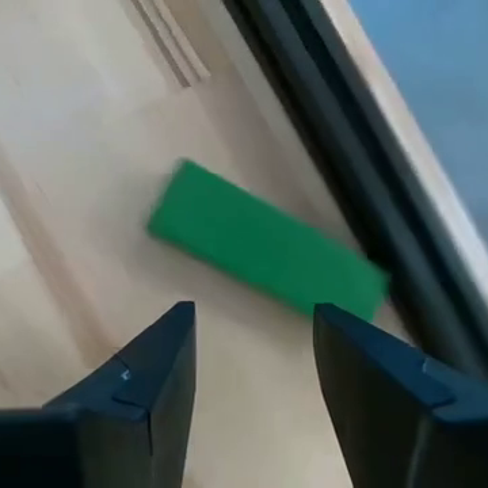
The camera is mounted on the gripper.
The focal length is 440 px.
If the end effector should aim straight at the lone green block, what in-plane move is needed? Answer in a sentence.
Jog 0.2 centimetres right and 0.7 centimetres up.
how far forward along the approach axis is the lone green block relative to the finger tips
Answer in a sentence.
I'd say 2.5 centimetres.
What's the sideways correction so the jaws line up with the black rail? Tell me briefly.
For the black rail: 3.6 centimetres right.
